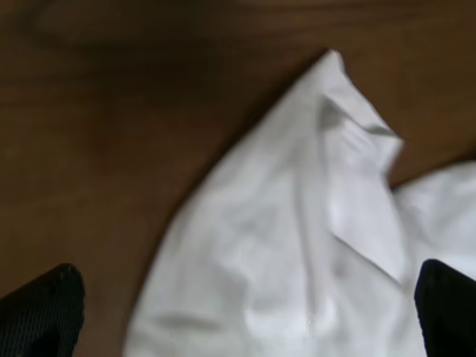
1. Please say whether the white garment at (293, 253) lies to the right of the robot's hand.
yes
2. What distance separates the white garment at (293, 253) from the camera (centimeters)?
24.2
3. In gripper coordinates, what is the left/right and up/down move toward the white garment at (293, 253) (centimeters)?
right: 3.3, down: 9.5
